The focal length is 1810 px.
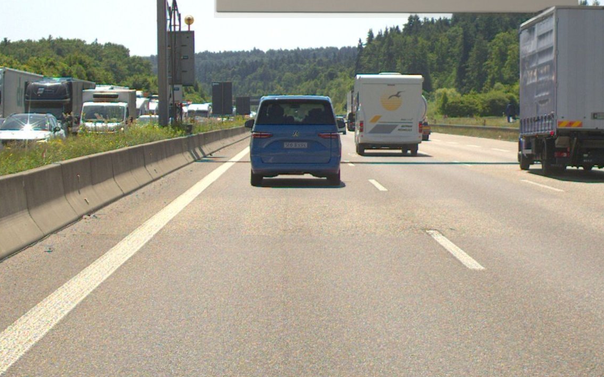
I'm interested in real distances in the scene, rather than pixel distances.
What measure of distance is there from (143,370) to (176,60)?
49.9 meters

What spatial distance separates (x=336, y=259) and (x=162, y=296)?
3.81 metres

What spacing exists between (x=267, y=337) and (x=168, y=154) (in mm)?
29610

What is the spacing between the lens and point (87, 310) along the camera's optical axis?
13.4 meters

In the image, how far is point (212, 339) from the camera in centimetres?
1193

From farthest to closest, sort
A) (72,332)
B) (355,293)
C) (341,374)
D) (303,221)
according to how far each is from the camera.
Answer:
(303,221)
(355,293)
(72,332)
(341,374)

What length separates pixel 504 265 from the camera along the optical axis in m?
17.3

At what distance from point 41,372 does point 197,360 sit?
0.97 metres

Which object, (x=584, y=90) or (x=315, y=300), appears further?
(x=584, y=90)

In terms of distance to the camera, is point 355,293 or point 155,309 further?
point 355,293

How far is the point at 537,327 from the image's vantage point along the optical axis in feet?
40.9

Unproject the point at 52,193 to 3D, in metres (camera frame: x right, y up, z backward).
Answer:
(-3.08, -0.06, -22.44)

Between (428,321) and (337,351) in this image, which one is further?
(428,321)

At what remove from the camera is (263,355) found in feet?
36.4

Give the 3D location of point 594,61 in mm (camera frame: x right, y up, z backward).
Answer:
(6552, 2832, -40496)

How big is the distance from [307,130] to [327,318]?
22.6 m

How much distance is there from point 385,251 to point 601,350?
25.2 feet

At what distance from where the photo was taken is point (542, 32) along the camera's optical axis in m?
46.6

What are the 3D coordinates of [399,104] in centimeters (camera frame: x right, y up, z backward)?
(351, 297, -6498)

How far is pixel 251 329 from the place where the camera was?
12.3 m

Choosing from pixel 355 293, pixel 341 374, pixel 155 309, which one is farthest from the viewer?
pixel 355 293

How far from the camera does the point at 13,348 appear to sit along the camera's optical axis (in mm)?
11399

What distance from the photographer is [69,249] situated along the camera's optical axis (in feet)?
63.8
